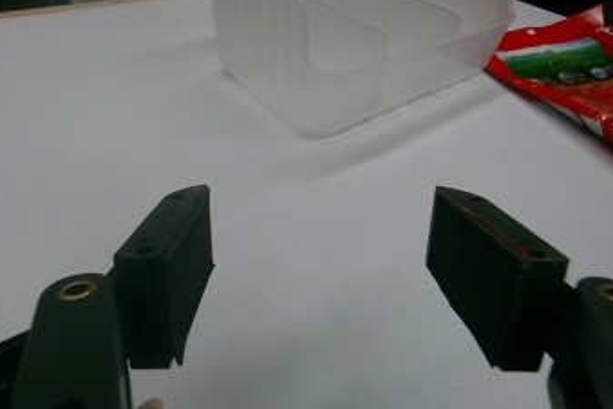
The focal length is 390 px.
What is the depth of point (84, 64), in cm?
31.9
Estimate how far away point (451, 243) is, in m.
0.092
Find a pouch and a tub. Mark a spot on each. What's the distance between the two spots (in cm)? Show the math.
Pouch: at (595, 75), depth ≈ 35.8 cm
Tub: at (362, 44), depth ≈ 26.0 cm
Gap across the image ≈ 23.5 cm
Depth gap = 35.8 − 26.0 = 9.8 cm
Straight-line distance = √(gap across the image² + depth gap²) = √(23.5² + 9.8²) = 25.5 cm
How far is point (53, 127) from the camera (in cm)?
25.8
